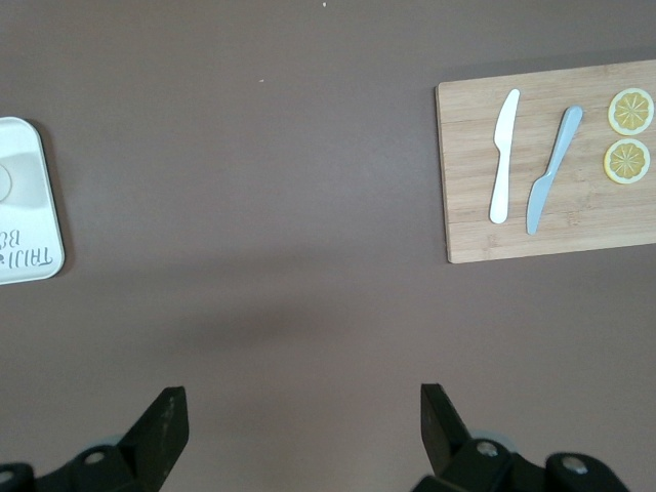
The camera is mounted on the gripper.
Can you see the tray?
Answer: yes
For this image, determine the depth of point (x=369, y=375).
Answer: 570 mm
